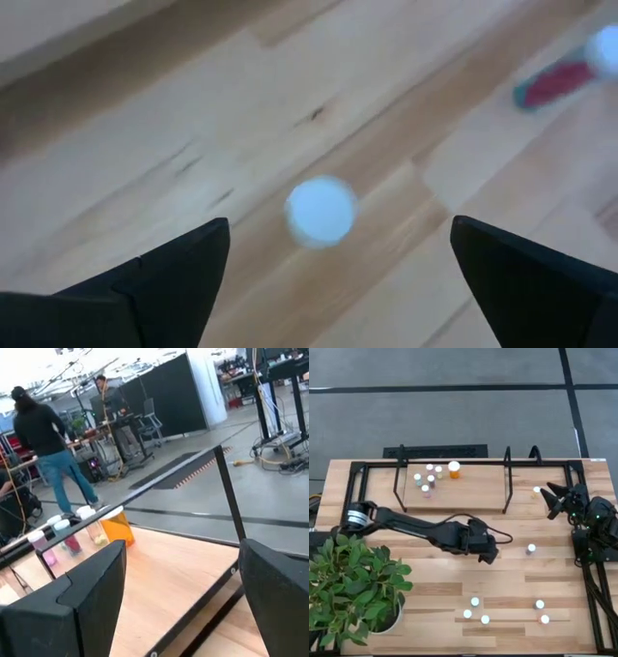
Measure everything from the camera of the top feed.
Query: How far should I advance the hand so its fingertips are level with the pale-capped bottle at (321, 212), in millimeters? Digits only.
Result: 14
